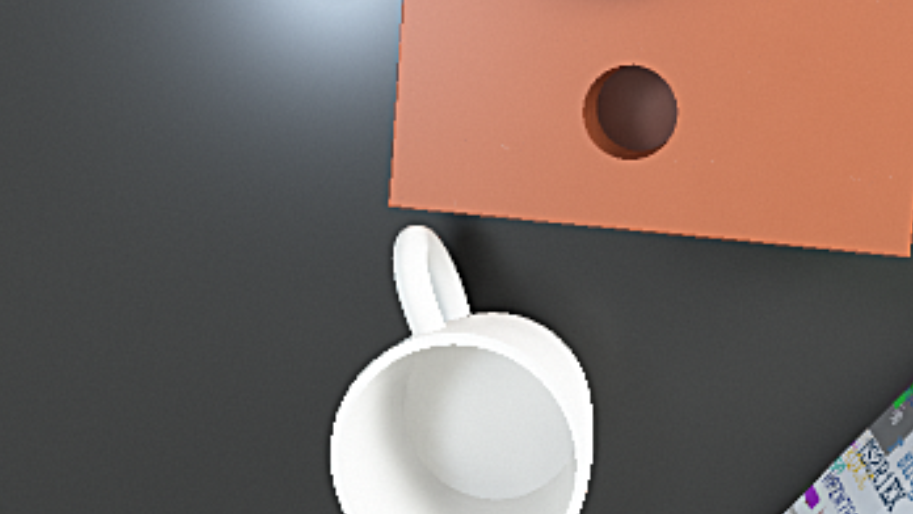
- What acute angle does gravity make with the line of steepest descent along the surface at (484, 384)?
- 90 degrees
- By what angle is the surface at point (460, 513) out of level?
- 83 degrees
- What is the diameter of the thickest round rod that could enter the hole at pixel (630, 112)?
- 28 mm
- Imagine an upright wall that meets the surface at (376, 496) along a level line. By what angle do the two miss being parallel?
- 3 degrees
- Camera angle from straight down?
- 14 degrees
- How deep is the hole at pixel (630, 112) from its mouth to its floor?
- 40 mm
